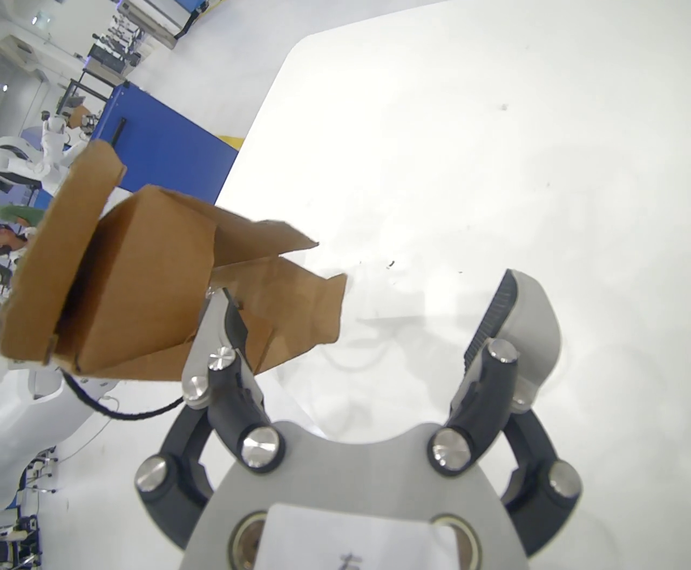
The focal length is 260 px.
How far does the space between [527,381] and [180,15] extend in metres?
6.603

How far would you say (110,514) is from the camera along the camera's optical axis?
1.926 metres

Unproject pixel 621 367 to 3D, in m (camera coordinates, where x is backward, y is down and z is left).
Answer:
(-0.178, 0.069, -0.190)

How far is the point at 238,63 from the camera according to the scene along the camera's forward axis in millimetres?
2644

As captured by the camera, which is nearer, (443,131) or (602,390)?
(602,390)

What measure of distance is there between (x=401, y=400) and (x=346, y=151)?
337mm

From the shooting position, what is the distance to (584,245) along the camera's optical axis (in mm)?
208

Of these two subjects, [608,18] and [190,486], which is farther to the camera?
[608,18]

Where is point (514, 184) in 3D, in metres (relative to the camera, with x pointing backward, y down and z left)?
(-0.249, -0.083, -0.153)

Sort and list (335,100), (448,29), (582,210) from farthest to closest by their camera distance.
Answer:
1. (335,100)
2. (448,29)
3. (582,210)

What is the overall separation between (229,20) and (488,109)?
481.1 centimetres

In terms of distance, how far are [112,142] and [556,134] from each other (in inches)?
55.65

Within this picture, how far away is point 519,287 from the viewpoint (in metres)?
0.085

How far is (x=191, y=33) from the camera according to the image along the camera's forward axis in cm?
424.1

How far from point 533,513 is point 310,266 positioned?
0.331 meters

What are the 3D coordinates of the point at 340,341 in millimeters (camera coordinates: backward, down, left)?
(-308, 82, 15)

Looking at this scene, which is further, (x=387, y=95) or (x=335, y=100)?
(x=335, y=100)

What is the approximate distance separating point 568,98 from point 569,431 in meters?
0.294

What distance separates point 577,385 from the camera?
0.189 m

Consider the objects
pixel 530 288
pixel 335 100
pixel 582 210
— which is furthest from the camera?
pixel 335 100

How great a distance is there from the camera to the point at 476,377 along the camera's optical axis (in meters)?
0.073

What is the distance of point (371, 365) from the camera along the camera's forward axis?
28.1 cm

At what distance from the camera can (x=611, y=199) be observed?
20.5cm
